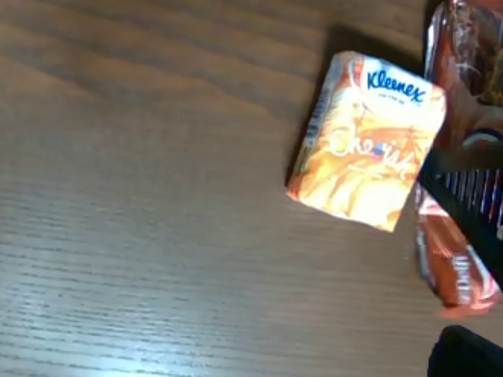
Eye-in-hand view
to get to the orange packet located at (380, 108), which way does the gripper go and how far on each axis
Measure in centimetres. right: 8.6, then up: 0.1, then forward: 14.7
